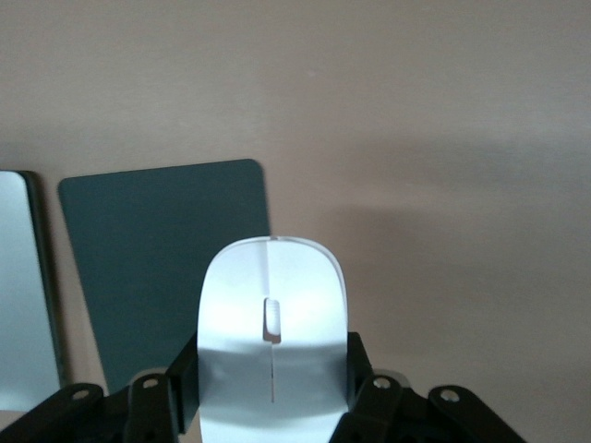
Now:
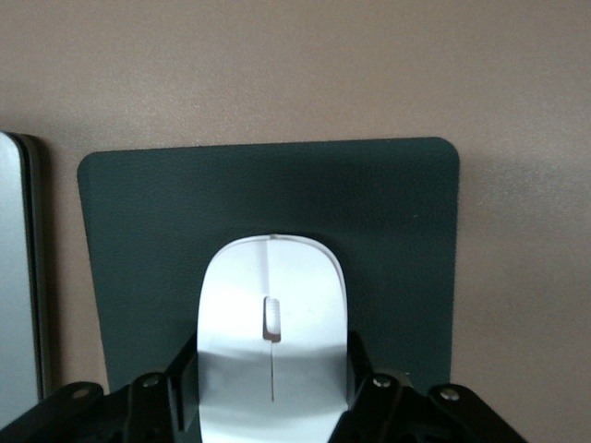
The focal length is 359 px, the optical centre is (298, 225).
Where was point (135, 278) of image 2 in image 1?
[94, 247]
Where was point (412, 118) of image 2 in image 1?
[233, 149]
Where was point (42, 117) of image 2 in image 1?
[34, 161]
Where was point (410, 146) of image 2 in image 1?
[234, 164]
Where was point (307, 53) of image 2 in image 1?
[170, 117]
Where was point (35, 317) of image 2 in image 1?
[41, 271]
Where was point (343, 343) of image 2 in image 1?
moved
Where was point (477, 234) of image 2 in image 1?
[280, 212]
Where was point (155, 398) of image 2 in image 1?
on the gripper
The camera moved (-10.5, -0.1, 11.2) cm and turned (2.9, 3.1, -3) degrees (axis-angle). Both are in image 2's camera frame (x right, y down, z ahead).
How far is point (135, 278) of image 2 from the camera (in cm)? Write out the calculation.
In image 1: (94, 247)
Lens distortion: small
With the camera's turn undone = (94, 247) rotated by (-2.9, -3.1, 3) degrees = (65, 255)
Shift in x = 65 − 135 = -70 px
Pixels from centre = 65 − 298 = -233 px
Depth = (focal length × move right − pixels from centre × move ahead) ÷ shift = (359 × (-10.5) − (-233) × 11.2) ÷ (-70) = (-3769.5 − (-2609.6)) ÷ (-70) = -1159.9 ÷ (-70) = 16.6 cm
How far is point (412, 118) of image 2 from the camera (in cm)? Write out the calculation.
In image 1: (233, 149)
Lens distortion: small
With the camera's turn undone = (233, 149) rotated by (-2.9, -3.1, 3) degrees = (217, 163)
Shift in x = 217 − 412 = -195 px
Pixels from centre = 217 − 298 = -81 px
Depth = (focal length × move right − pixels from centre × move ahead) ÷ shift = (359 × (-10.5) − (-81) × 11.2) ÷ (-195) = (-3769.5 − (-907.2)) ÷ (-195) = -2862.3 ÷ (-195) = 14.7 cm
